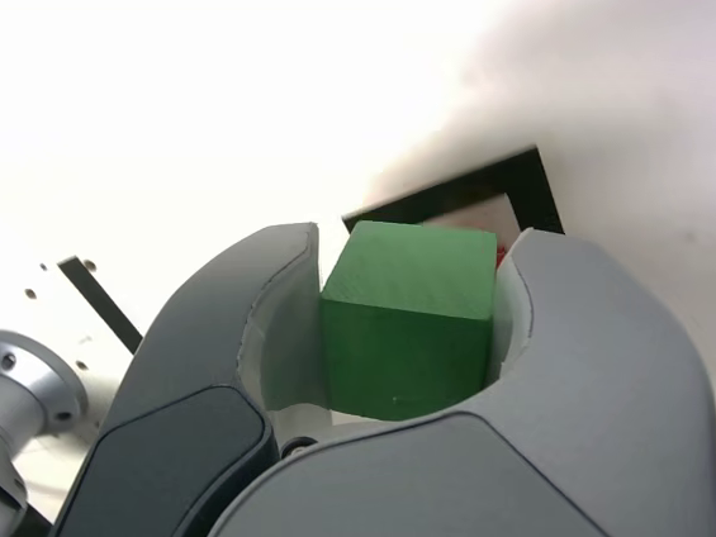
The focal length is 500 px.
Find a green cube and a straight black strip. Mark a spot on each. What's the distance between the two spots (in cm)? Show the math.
Green cube: at (407, 295), depth ≈ 10.9 cm
Straight black strip: at (72, 267), depth ≈ 32.0 cm
Offset across the image ≈ 17.9 cm
Depth offset = 32.0 - 10.9 = 21.1 cm
Straight-line distance = √(offset across the image² + depth offset²) = √(17.9² + 21.1²) = 27.7 cm
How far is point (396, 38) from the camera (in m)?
0.206
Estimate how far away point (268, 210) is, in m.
0.264
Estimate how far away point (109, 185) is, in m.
0.278
